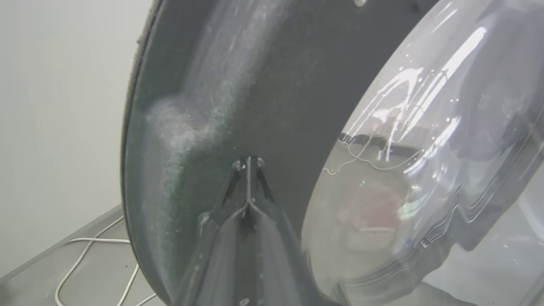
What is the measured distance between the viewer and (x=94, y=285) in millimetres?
652

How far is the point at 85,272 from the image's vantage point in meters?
0.687

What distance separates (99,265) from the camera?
70.2cm

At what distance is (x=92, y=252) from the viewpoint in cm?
74.3

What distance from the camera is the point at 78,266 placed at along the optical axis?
0.702 m

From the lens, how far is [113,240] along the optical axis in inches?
30.38
